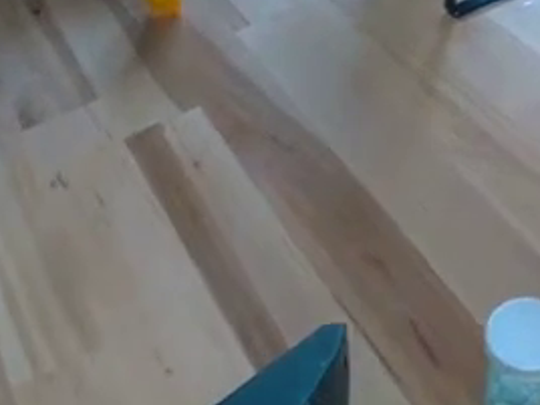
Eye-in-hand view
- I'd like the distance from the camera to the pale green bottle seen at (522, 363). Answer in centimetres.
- 18.8 centimetres
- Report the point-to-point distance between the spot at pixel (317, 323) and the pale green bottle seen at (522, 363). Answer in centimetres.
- 10.8 centimetres
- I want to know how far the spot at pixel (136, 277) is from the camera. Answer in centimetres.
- 31.6 centimetres
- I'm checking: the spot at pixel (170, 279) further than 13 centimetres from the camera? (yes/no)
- yes
